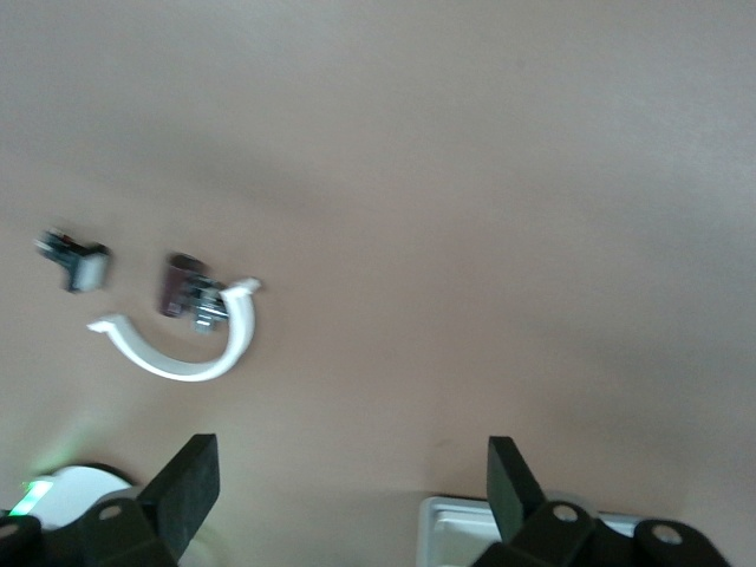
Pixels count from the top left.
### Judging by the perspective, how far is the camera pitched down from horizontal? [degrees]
65°

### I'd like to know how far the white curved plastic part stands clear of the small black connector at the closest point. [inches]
1.2 inches

